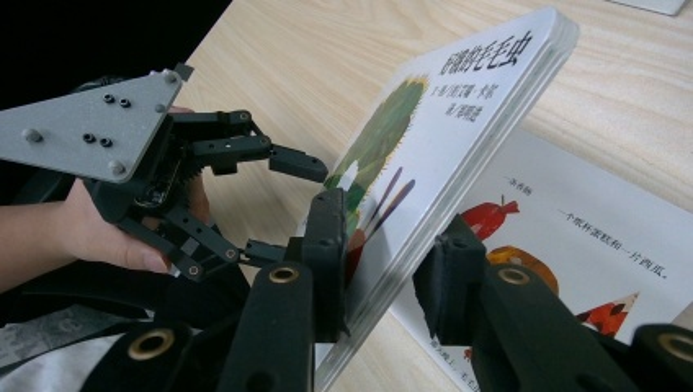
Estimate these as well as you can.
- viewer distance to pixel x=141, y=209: 21 cm
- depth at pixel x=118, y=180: 16 cm
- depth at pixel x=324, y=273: 7 cm
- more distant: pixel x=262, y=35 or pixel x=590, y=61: Pixel x=262, y=35
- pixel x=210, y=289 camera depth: 39 cm
